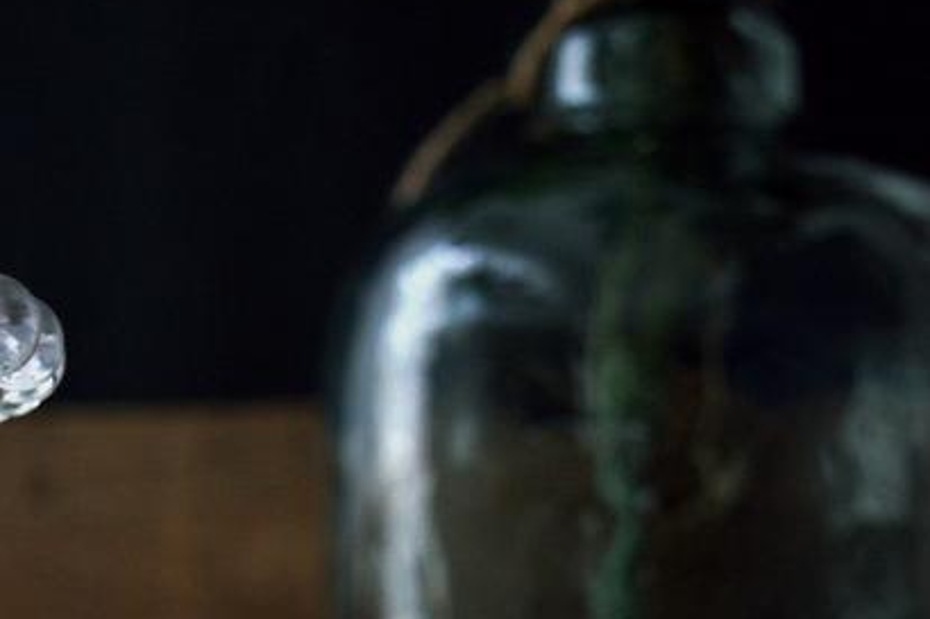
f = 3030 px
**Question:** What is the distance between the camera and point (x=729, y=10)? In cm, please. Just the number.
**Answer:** 74.0

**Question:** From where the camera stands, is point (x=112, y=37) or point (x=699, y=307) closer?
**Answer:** point (x=699, y=307)

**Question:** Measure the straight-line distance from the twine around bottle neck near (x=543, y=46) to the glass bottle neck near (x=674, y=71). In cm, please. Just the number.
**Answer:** 4.2

